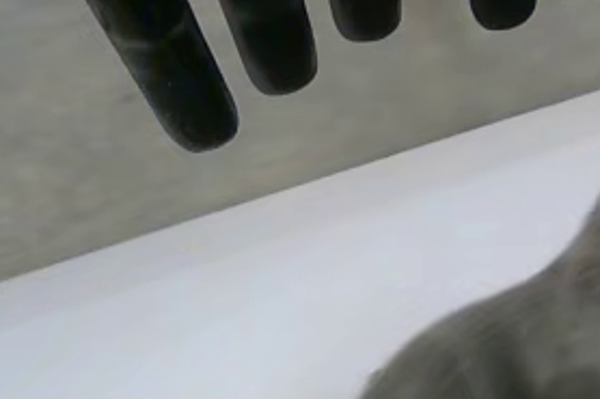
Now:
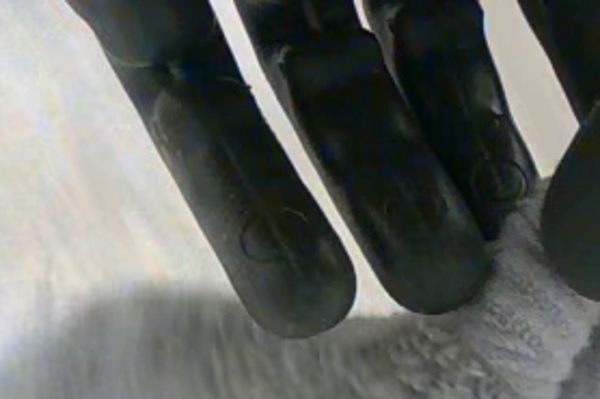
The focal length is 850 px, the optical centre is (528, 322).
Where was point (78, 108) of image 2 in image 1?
out of view
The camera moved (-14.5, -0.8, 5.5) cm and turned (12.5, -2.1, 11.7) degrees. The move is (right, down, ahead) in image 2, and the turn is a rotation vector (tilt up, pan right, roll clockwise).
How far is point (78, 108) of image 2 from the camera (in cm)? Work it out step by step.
Same point in image 1: out of view, so can't triangulate
Depth ≈ 52.9 cm
